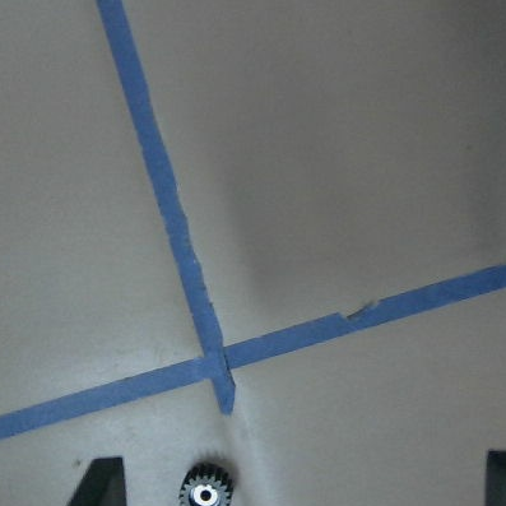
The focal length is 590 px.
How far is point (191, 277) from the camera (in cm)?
24.7
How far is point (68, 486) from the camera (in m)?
0.256
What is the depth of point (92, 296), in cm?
24.9
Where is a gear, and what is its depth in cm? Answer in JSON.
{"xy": [205, 496], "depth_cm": 25.1}
